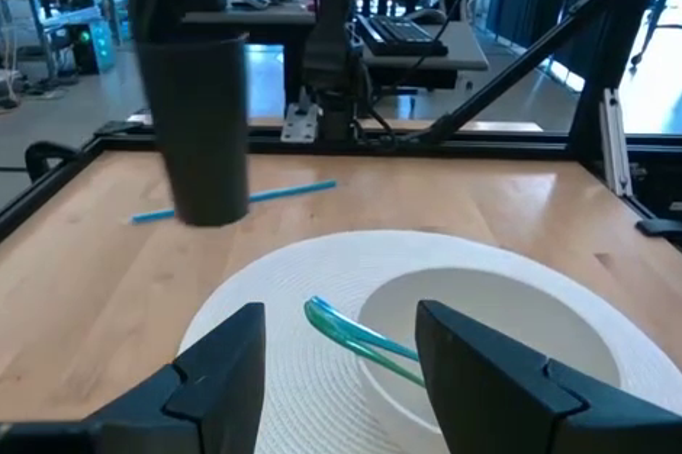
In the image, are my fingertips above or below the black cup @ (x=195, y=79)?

below

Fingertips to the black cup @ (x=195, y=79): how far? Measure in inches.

approximately 9.0 inches

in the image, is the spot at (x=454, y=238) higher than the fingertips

yes

